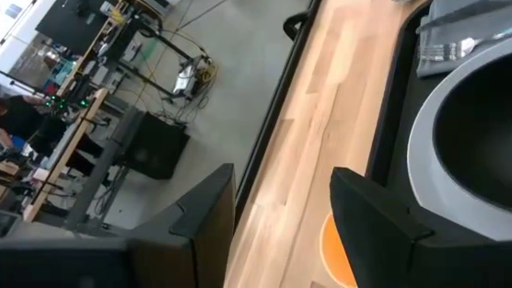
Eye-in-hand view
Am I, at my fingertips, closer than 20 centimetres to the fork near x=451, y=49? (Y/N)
N.
